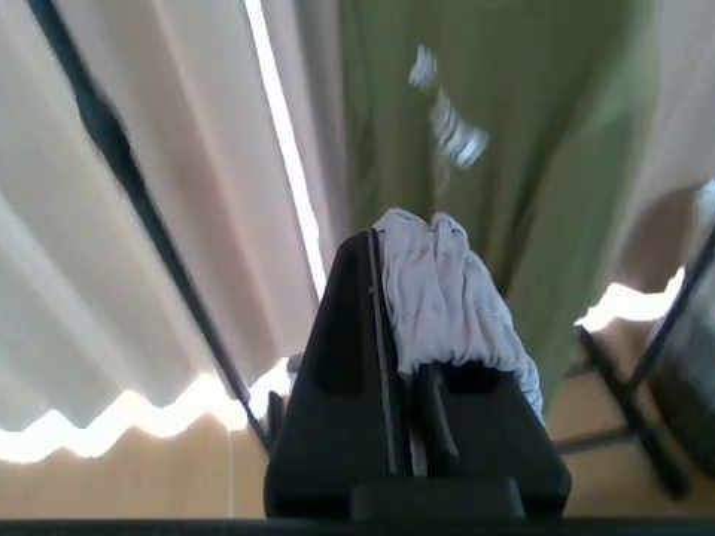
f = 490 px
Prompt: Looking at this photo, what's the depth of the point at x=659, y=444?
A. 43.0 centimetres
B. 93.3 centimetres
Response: B.

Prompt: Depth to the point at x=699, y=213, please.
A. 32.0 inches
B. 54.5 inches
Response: A.

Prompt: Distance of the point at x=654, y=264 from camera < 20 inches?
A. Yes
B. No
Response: B.

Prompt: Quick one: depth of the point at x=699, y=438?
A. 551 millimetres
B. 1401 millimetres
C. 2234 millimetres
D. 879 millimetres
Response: D.

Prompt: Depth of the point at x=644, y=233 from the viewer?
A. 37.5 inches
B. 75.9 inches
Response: A.

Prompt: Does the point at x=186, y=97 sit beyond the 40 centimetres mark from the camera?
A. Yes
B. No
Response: A.

